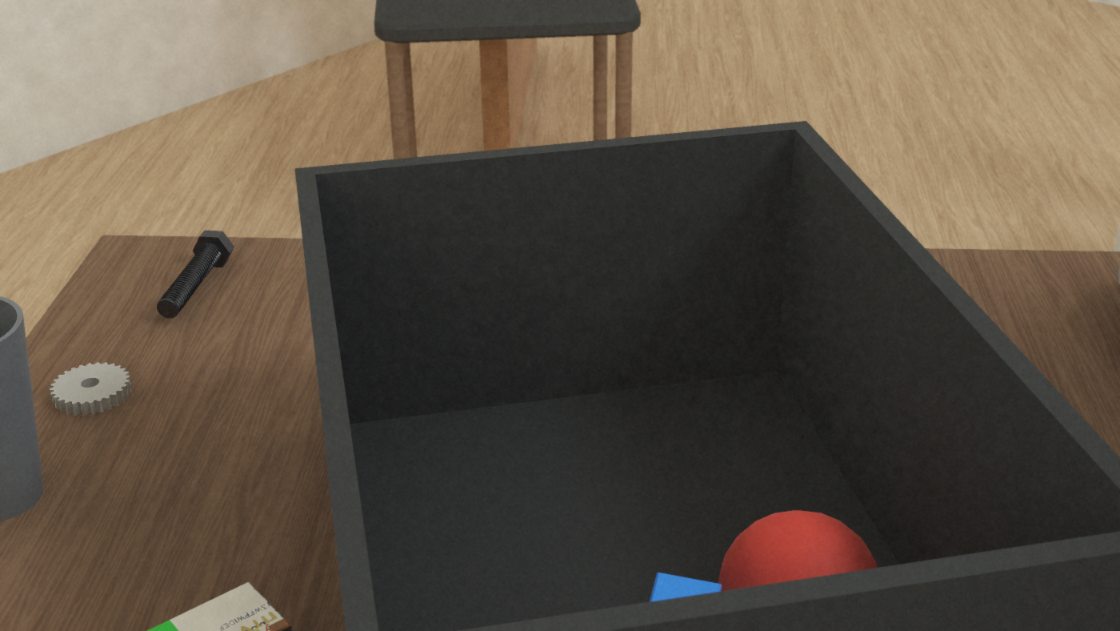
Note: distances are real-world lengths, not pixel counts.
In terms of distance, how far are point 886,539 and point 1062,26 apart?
3212 millimetres

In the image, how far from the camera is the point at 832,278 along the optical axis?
805mm

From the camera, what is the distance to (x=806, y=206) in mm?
834

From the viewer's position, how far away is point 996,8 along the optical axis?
3.793 metres

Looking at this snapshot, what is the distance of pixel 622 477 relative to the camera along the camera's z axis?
824 millimetres

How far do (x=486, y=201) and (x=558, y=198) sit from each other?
0.140 feet

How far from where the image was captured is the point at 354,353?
85.1 centimetres

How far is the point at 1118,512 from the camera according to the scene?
0.538 metres

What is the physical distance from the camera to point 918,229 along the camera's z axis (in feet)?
8.784

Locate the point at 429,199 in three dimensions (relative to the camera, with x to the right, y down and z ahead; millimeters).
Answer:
(-74, -66, 812)

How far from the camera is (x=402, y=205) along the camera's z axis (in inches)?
31.90

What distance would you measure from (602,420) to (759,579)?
0.245m

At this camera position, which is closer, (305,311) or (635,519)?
(635,519)

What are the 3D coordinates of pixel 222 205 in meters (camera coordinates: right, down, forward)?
(-0.662, -0.215, 2.805)

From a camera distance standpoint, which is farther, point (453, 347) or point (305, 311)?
point (305, 311)

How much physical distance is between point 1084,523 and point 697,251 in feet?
1.139

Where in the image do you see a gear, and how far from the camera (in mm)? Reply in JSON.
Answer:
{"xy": [90, 388], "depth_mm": 902}
